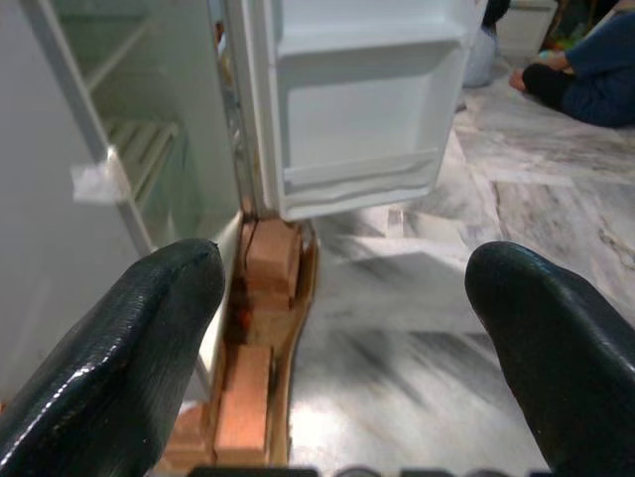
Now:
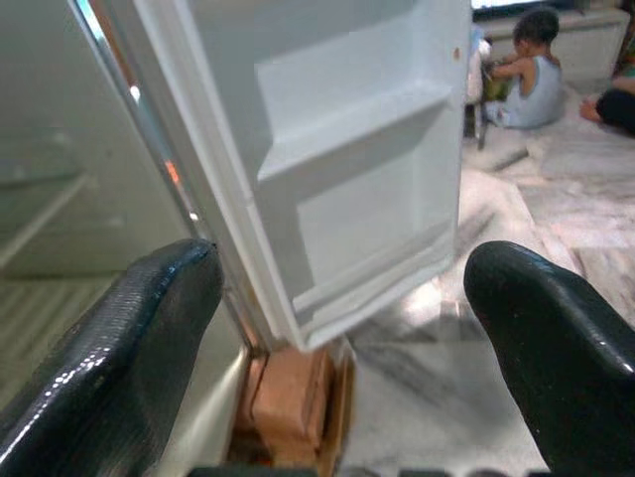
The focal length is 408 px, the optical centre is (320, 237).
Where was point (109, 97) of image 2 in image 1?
out of view
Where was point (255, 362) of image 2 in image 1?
[246, 226]
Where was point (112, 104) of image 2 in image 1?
out of view
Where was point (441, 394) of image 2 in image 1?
[386, 272]
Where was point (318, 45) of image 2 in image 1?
out of view
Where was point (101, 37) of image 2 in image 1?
out of view
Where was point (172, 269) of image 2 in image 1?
on the gripper
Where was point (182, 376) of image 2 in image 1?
on the gripper
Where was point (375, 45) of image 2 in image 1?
out of view
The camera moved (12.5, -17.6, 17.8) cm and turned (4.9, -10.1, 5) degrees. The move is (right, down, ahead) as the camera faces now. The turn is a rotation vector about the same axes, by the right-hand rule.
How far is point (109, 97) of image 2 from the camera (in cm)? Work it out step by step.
Same point in image 1: out of view, so can't triangulate
Estimated depth ≈ 43.2 cm
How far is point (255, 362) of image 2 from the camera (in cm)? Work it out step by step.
Same point in image 1: (246, 226)
Lens distortion: small
Corrected for the turn = (246, 226) rotated by (-4.9, 10.1, -5) degrees = (319, 264)
Disparity in y = 264 − 362 = -98 px
Pixels from centre = 264 − 237 = 27 px
Depth = (focal length × move down − pixels from centre × move ahead) / disparity = (408 × (-17.6) − 27 × 17.8) / (-98) = (-7180.8 − 480.6) / (-98) = -7661.4 / (-98) = 78.2 cm
